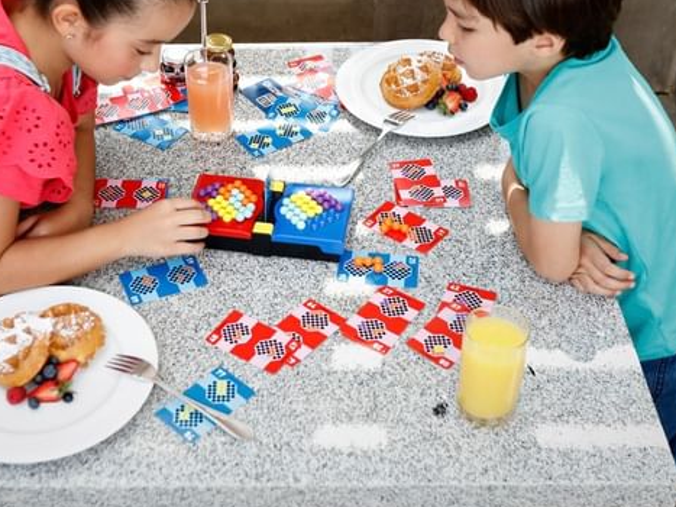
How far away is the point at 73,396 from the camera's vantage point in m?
1.14

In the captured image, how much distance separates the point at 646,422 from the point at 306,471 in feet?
1.26

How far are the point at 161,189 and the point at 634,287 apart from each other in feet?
2.18

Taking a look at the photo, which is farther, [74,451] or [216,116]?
[216,116]

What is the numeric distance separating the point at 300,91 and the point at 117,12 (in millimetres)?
472

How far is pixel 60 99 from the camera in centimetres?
143

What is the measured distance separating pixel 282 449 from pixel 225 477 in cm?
7

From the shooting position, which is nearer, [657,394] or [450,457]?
[450,457]

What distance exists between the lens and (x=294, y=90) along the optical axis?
166cm

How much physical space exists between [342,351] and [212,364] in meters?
0.16

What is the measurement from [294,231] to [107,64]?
327 mm

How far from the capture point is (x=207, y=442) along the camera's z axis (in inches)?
44.1

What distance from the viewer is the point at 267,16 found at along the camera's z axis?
2.58 metres

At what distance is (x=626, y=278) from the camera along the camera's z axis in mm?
1318

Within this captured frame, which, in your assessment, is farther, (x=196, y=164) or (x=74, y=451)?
(x=196, y=164)

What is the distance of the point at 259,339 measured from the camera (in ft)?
4.05

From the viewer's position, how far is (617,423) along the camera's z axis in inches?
46.0

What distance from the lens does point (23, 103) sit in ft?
4.08

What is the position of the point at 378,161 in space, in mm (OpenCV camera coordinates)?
(60, -137, 1521)

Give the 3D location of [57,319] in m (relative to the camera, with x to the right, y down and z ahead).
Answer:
(-0.33, 0.08, 1.19)

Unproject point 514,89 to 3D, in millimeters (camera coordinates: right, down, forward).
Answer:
(252, -236, 1480)
